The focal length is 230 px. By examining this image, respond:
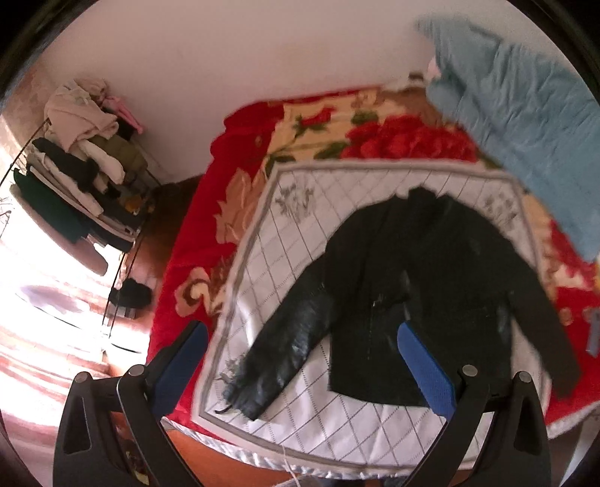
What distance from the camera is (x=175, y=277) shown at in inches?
24.70

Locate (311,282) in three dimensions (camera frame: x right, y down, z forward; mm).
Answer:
(17, 66, 499)

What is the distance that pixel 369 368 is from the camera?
1.258 ft

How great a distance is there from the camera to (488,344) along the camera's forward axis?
0.33 metres

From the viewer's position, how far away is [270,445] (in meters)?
0.35

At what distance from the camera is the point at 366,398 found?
1.151ft

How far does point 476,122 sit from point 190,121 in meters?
1.49

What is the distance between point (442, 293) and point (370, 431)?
1.034 feet

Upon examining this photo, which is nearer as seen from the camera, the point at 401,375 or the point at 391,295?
the point at 401,375

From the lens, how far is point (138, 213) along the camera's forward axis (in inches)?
60.39

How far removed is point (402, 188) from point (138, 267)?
70.66 inches

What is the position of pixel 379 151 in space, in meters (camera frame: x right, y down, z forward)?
(0.249, -0.332, 0.665)

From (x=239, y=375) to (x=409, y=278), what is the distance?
0.43 metres

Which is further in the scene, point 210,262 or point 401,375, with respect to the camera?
point 210,262

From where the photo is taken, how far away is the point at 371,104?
0.81 m

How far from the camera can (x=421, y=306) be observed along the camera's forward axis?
0.41 meters

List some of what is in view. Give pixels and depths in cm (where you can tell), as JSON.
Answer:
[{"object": "loaded clothes rack", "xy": [75, 180]}, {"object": "black leather jacket", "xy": [424, 285], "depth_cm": 43.3}, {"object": "white quilted cloth", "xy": [300, 240], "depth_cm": 58.0}, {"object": "red floral blanket", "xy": [210, 240], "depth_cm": 66.4}]

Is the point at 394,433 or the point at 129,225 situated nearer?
the point at 394,433
